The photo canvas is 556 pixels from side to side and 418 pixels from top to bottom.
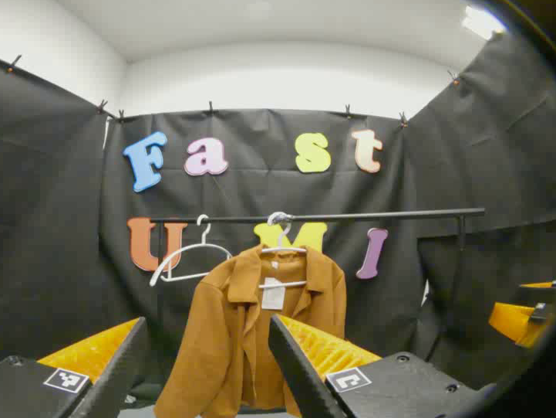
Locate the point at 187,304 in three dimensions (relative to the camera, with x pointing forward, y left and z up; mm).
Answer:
(1006, 395, -496)

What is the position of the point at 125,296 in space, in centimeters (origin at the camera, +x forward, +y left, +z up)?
(99.8, 73.4, -50.3)

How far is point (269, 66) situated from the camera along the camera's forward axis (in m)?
1.634

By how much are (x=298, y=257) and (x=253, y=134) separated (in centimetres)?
82.6

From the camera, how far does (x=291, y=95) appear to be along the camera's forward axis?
1.570 metres

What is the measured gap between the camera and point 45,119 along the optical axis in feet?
2.105

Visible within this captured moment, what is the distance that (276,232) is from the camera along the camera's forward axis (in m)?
1.088

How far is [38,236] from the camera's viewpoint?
61.8 cm

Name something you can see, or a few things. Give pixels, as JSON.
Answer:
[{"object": "hanger", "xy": [285, 250]}, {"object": "rail", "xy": [336, 216]}]

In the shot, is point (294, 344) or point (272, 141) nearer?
point (294, 344)

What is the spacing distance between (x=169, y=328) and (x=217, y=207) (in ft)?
2.317

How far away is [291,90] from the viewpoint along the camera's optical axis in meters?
1.580

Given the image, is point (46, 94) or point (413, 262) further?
point (413, 262)

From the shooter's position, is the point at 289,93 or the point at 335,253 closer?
the point at 335,253

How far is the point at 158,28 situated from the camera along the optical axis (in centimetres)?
138.7

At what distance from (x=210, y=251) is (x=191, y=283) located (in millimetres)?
187

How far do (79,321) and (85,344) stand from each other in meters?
1.100

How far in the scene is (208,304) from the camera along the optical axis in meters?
0.455
